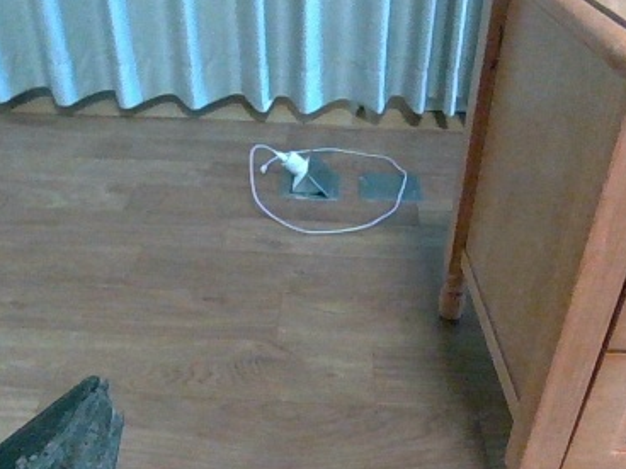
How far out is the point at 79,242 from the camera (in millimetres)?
1136

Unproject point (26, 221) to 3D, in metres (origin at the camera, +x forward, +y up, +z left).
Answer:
(1.181, 0.021, 0.496)

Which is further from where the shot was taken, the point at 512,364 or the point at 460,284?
the point at 460,284

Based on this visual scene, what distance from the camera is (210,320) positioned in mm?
978

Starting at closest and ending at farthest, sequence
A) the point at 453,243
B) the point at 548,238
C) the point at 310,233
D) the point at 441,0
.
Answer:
the point at 548,238 → the point at 453,243 → the point at 310,233 → the point at 441,0

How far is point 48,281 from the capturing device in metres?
1.043

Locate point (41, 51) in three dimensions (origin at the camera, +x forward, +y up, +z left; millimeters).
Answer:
(1520, 402, 598)

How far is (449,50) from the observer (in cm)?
153.4

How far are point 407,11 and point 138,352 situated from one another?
97.3 centimetres

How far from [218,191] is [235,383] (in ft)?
1.710

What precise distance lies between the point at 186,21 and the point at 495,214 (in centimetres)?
96.1

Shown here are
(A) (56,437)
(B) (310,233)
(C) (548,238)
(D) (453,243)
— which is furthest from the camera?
(B) (310,233)

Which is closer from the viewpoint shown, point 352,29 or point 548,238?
point 548,238

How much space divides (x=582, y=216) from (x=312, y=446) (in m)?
0.446

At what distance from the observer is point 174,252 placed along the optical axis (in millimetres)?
1122

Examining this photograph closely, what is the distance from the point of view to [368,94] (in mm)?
1589

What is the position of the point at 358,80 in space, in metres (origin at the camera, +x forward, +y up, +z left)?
(1.579, 0.352, -0.104)

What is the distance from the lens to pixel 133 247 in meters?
1.127

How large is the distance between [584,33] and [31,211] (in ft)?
3.369

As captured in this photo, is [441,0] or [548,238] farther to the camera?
[441,0]

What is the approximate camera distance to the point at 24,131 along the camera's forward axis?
1.502 meters

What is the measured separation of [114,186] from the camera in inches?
51.35

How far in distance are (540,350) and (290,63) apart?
1133 mm
